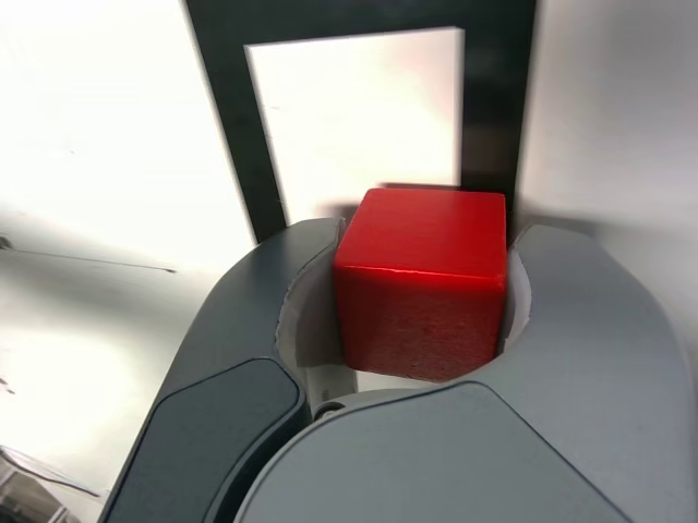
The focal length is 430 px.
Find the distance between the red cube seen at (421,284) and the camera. About 9.8 cm
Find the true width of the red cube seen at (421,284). About 3.9 cm
